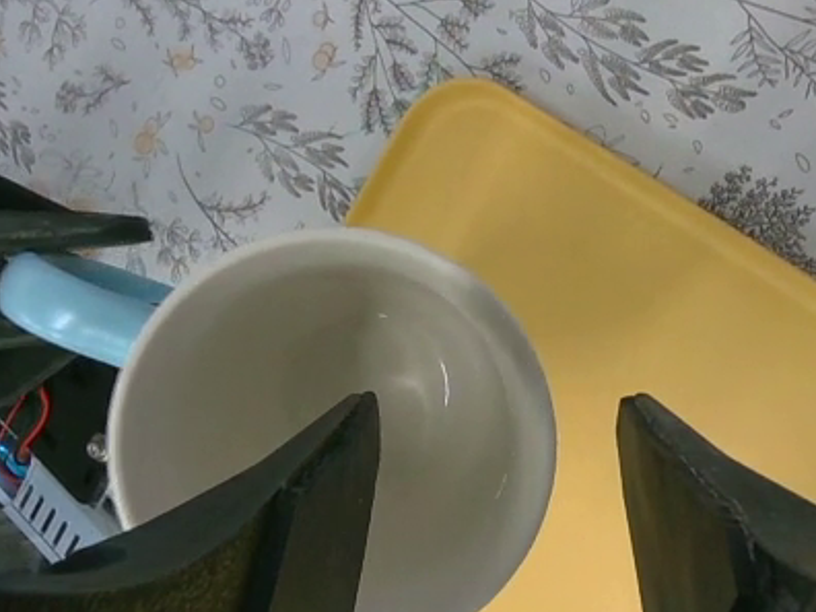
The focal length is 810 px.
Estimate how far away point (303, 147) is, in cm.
38.5
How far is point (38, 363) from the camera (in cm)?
19.9
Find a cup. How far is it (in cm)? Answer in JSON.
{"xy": [303, 320], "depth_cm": 17.5}
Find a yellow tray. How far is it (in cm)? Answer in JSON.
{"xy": [633, 291], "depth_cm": 32.2}
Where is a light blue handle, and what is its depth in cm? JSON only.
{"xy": [85, 306], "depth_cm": 15.2}
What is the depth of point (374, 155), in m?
0.37
